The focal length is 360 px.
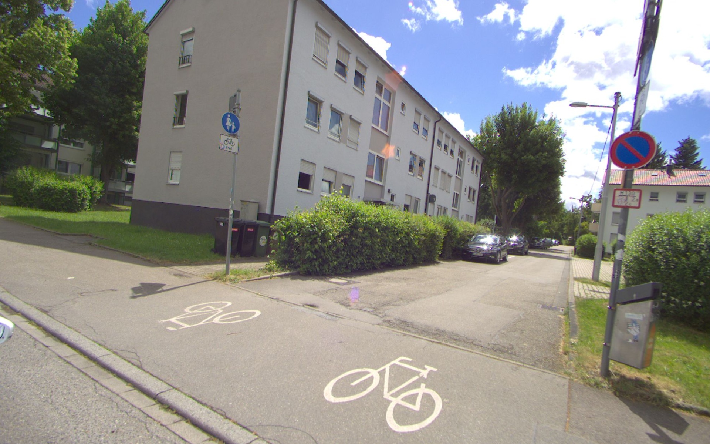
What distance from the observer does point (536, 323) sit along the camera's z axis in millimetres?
6325

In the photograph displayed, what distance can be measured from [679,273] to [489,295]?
11.7 ft

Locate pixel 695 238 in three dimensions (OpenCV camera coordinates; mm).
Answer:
(5736, 108, 6177)

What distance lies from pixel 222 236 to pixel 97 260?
302 centimetres

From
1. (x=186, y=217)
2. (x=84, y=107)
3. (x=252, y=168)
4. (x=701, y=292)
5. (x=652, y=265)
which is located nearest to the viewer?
(x=701, y=292)

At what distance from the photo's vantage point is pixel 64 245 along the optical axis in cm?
904

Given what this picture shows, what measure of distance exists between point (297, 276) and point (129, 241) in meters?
5.13

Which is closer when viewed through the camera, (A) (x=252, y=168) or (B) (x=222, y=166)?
(A) (x=252, y=168)

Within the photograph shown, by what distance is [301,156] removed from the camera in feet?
47.4

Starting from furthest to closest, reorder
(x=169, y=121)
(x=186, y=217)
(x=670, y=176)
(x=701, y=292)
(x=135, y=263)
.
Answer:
(x=670, y=176) > (x=169, y=121) > (x=186, y=217) > (x=135, y=263) > (x=701, y=292)

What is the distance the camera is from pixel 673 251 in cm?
634

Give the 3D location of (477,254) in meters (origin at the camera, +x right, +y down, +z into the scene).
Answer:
(6.10, 1.07, 18.33)

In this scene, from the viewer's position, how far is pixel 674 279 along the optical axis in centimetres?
620

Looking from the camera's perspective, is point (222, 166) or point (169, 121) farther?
point (169, 121)

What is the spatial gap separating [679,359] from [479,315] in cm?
268

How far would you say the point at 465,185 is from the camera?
3291cm

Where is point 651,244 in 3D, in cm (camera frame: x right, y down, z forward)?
(546, 22, 675)

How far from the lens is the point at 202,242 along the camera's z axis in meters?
12.0

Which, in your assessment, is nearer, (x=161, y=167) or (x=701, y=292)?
(x=701, y=292)

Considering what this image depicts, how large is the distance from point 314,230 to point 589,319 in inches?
230

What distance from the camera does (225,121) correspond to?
7203 mm

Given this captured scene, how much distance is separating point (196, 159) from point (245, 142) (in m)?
3.08

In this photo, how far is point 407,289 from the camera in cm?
853
